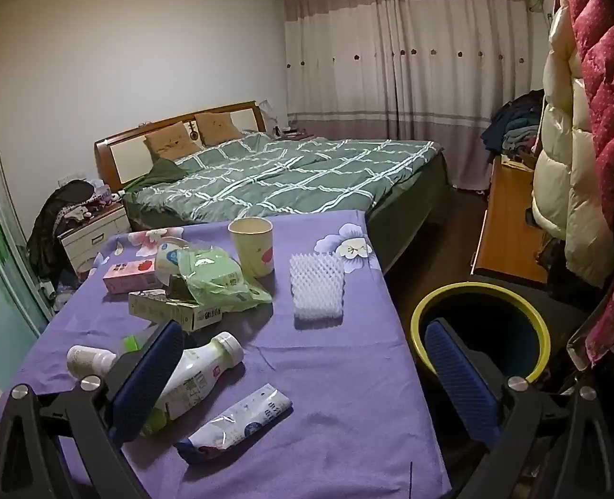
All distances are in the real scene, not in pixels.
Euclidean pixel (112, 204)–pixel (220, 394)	7 feet
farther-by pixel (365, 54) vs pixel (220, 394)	8 feet
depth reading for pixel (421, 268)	6 feet
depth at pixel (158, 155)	7 feet
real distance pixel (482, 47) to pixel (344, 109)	6 feet
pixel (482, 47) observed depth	6 feet
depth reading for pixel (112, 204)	6 feet
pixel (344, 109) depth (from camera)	10 feet
